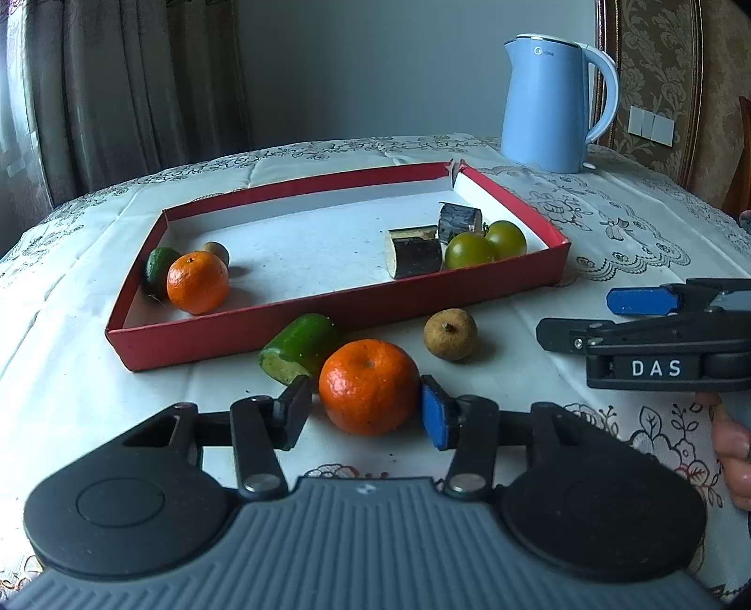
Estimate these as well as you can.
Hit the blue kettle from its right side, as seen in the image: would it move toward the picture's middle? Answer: yes
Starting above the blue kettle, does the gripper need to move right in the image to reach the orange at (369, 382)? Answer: no
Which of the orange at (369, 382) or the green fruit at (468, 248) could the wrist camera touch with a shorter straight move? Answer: the orange
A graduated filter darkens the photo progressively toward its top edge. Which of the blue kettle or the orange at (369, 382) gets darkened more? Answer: the blue kettle
